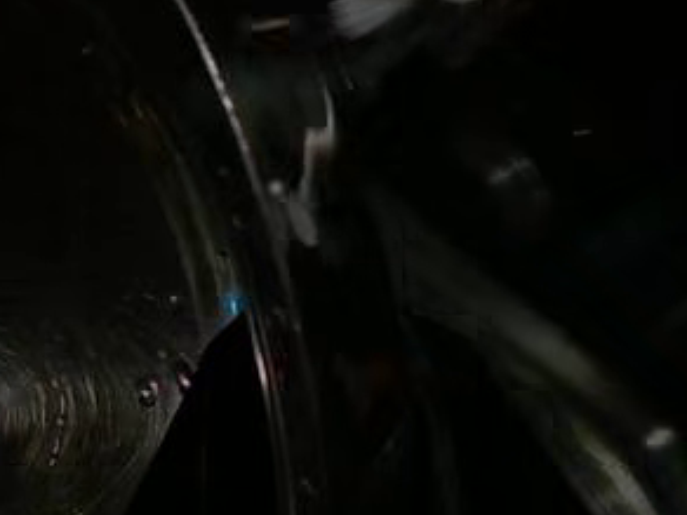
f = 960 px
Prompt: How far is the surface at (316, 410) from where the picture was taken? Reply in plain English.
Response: Close to 7.0cm.

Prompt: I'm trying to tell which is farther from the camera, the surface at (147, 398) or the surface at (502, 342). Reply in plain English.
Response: Looks like the surface at (502, 342).

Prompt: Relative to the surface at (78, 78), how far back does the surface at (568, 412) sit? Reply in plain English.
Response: The gap is 42.0cm.

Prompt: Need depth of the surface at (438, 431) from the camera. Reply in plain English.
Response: Somewhere near 7.5cm.

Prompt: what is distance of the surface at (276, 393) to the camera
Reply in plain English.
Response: It's 7.2cm away.

